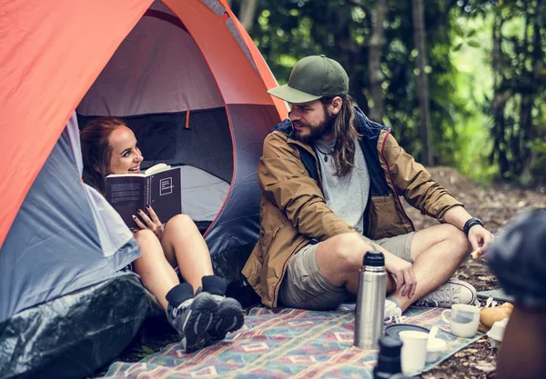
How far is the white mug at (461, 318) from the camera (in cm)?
263.1
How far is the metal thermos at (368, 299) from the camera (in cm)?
238.9
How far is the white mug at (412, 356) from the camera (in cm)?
226.4
